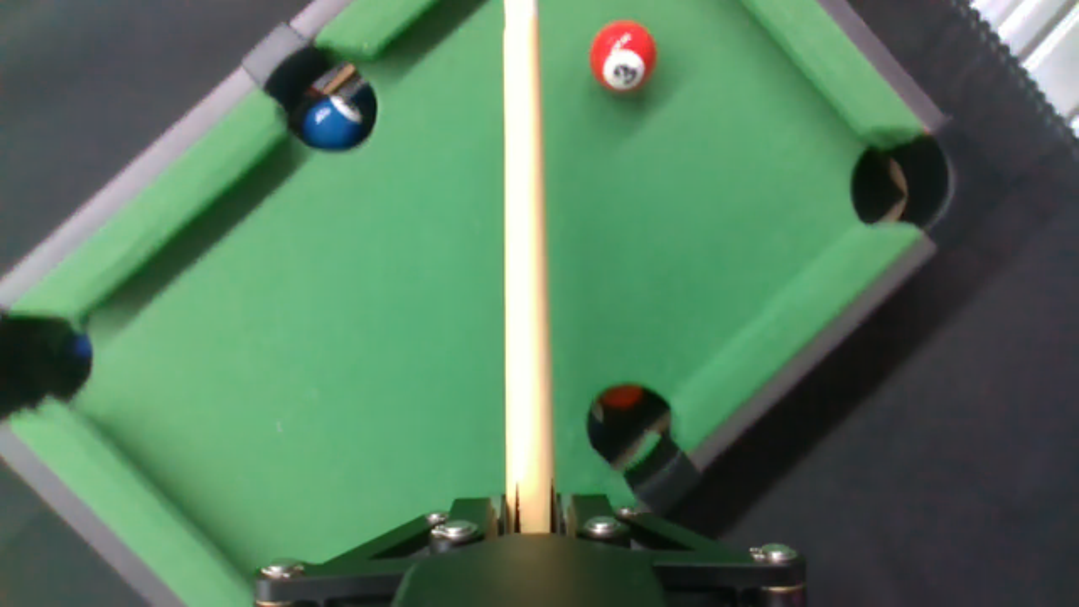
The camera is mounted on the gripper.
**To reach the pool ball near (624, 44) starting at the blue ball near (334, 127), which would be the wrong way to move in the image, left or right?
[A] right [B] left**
B

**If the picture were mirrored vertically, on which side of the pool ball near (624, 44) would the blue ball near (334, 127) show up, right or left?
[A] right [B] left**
B

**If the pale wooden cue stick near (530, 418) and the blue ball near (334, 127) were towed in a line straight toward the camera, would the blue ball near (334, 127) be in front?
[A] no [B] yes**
A

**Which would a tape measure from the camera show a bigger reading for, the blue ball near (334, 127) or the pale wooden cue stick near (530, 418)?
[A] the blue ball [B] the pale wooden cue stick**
A

